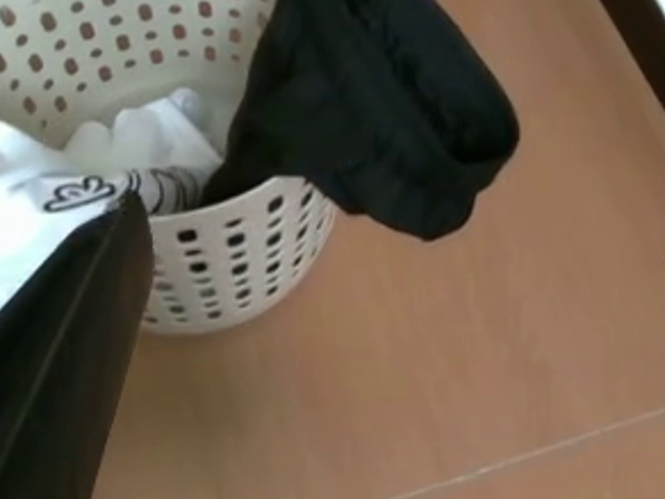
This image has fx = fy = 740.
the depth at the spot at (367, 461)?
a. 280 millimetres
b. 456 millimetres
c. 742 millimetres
c
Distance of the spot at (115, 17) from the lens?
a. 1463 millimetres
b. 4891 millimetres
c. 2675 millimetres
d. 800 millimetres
d
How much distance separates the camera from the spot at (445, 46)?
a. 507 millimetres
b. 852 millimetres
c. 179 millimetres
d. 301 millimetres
a
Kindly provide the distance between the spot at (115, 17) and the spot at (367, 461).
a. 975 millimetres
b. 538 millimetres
b
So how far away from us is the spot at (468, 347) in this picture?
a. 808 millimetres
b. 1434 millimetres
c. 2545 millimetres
a
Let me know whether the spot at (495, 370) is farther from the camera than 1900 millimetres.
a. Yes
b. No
b
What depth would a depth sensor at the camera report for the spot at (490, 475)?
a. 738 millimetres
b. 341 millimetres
a
